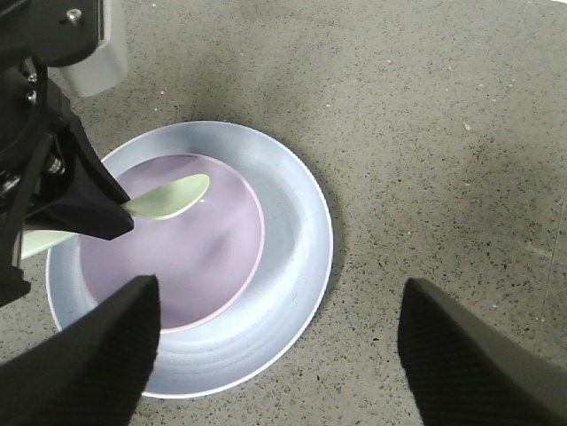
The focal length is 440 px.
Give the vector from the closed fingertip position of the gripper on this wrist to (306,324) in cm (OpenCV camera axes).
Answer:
(1.5, 5.9, 19.0)

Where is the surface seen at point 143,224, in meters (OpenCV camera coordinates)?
(-0.118, 0.022, 0.368)

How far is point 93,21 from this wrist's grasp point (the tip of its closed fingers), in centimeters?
13.3

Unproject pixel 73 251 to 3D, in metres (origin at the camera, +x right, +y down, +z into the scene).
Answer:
(-0.169, 0.043, 0.356)

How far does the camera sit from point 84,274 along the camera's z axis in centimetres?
30.2

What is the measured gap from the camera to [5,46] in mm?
171

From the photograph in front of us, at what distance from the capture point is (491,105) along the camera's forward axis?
42.0cm

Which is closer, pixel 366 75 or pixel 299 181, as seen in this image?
pixel 299 181

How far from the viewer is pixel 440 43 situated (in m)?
0.458

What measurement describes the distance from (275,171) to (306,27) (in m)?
0.192

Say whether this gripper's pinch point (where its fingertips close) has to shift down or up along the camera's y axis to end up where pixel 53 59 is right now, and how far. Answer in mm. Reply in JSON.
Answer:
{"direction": "up", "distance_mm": 84}

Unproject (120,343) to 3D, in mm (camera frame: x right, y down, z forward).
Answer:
(-34, 30, 92)

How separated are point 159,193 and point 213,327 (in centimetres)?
11.3

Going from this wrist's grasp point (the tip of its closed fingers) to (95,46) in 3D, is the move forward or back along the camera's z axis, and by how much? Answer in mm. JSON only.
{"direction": "forward", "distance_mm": 55}

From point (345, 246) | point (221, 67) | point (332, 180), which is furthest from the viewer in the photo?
point (221, 67)

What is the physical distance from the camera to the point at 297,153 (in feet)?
1.338

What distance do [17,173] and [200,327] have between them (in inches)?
7.26

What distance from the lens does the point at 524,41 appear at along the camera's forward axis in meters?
0.454

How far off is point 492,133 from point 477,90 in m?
0.051

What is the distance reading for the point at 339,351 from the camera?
12.98 inches

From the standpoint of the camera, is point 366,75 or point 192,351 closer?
point 192,351

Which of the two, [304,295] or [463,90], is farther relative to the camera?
[463,90]

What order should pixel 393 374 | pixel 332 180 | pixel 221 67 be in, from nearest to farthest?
pixel 393 374 < pixel 332 180 < pixel 221 67

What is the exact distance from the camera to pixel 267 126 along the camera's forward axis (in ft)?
1.388

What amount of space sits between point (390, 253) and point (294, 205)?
0.288ft

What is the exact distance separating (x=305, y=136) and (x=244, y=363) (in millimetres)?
210

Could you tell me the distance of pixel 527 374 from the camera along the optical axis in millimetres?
74
